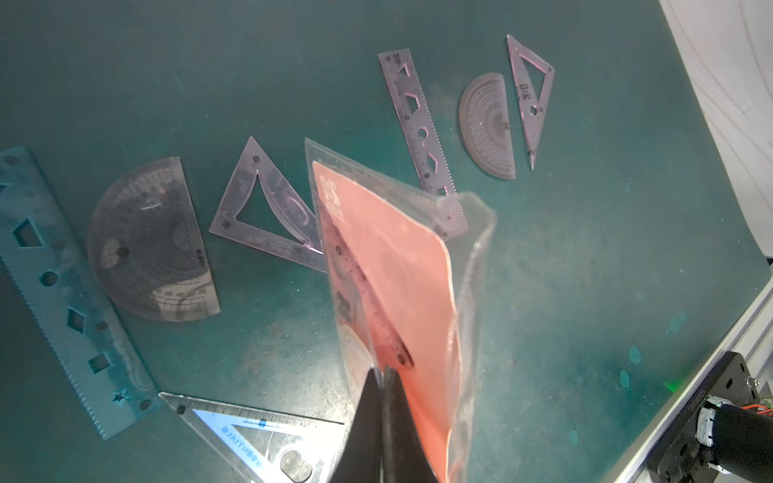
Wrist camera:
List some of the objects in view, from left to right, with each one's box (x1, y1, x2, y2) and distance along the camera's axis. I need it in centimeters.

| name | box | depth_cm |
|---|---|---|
| clear triangle ruler | [159, 392, 345, 483] | 17.2 |
| clear triangle ruler | [209, 137, 327, 272] | 18.6 |
| clear triangle ruler | [507, 35, 555, 170] | 27.6 |

